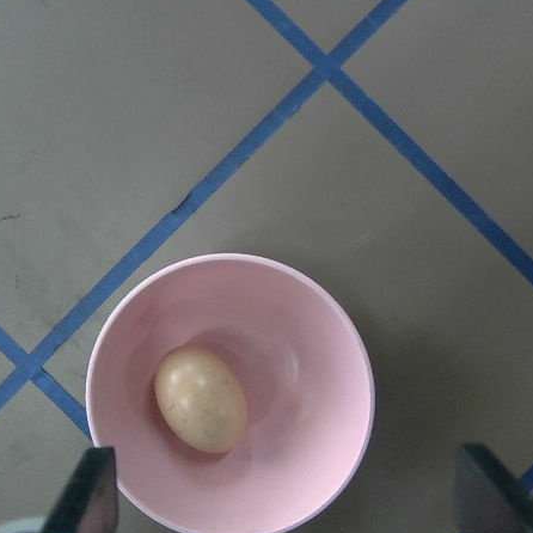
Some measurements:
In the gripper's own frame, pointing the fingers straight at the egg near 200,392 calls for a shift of 1.3 in left and 0.8 in down.
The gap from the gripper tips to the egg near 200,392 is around 4.8 in.
